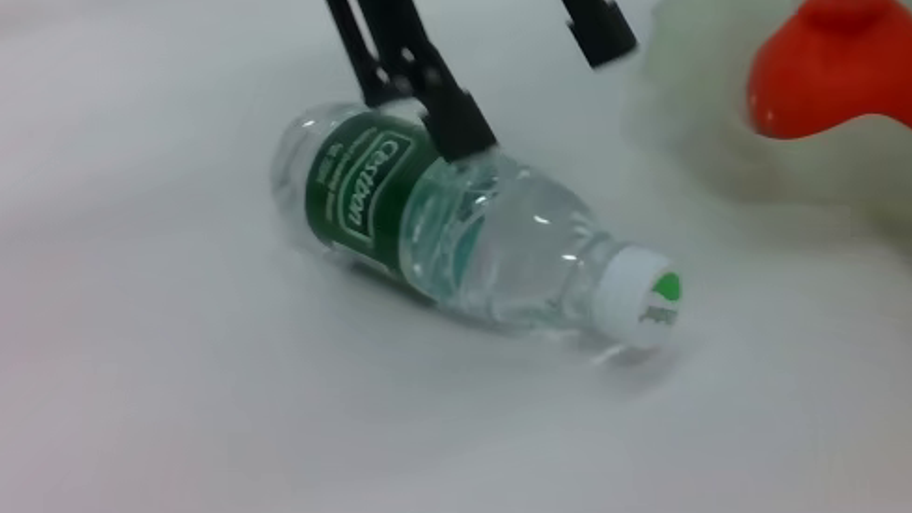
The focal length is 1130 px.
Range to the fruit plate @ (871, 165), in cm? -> 44.4 cm
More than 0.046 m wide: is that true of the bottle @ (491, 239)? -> yes
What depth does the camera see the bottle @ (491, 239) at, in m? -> 0.400 m
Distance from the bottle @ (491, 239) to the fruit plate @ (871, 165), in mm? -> 154 mm
